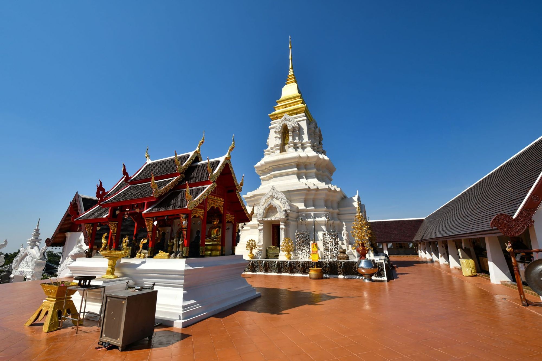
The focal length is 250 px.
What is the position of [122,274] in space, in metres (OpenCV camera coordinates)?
(-3.44, 2.19, 5.89)

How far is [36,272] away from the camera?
39.9 ft

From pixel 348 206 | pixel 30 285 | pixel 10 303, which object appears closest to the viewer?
pixel 10 303

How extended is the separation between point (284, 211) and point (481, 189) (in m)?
10.1

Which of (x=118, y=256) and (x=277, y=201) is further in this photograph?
(x=277, y=201)

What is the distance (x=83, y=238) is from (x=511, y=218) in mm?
16063

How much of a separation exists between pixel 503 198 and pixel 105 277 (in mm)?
12075

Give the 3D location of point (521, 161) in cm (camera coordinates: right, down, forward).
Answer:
(920, -71, 930)

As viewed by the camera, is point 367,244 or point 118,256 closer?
point 118,256

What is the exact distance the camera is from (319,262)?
462 inches

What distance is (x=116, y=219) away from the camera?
729cm

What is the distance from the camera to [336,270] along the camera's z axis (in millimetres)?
11492

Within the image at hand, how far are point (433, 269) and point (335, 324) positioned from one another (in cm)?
1273

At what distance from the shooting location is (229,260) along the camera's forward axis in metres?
6.77

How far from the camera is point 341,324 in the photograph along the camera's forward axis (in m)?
4.76

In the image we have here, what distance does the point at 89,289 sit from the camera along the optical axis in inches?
176

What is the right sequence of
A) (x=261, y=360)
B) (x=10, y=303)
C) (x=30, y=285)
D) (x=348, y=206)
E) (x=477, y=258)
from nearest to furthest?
(x=261, y=360) < (x=10, y=303) < (x=30, y=285) < (x=477, y=258) < (x=348, y=206)

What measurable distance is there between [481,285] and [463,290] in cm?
150

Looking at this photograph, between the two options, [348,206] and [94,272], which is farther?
[348,206]

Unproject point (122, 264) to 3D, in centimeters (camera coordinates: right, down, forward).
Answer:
(-351, 199, 597)

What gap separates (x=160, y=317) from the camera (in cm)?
489

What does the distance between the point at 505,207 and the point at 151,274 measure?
1003 cm

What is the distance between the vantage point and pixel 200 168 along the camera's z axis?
7059 mm
